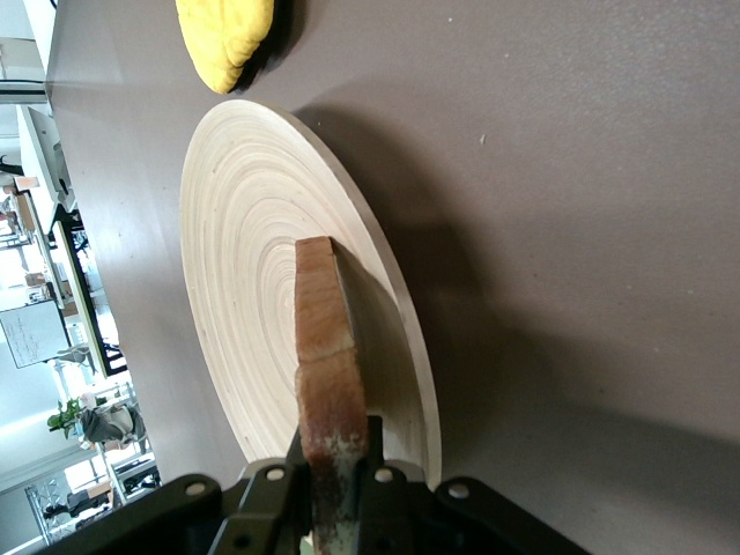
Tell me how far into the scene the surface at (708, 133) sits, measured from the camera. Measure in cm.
Around 11.9 cm.
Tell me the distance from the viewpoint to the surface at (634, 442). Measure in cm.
Around 15.6 cm.
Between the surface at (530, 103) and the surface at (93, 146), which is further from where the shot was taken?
The surface at (93, 146).
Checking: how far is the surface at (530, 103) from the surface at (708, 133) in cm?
Around 5.6 cm.
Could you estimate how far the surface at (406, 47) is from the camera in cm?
Around 19.3 cm.
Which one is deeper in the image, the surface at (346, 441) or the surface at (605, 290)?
The surface at (605, 290).
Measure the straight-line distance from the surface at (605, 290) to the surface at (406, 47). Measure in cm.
Around 12.9 cm.
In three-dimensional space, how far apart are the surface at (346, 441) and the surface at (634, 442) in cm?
Around 10.6 cm.
